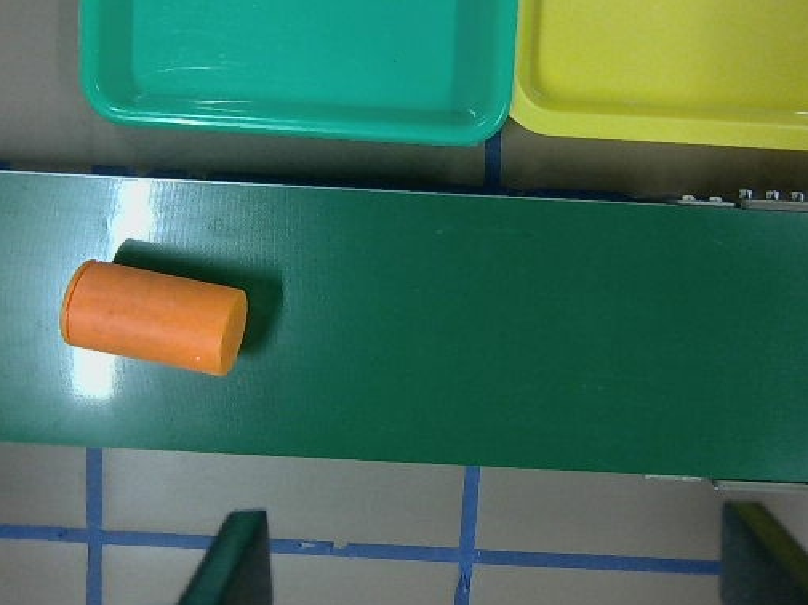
Looking at this frame, how far are the fingertips from the plain orange cylinder at column 120, row 309? (Unit: centimeters) Digits only.
27.8

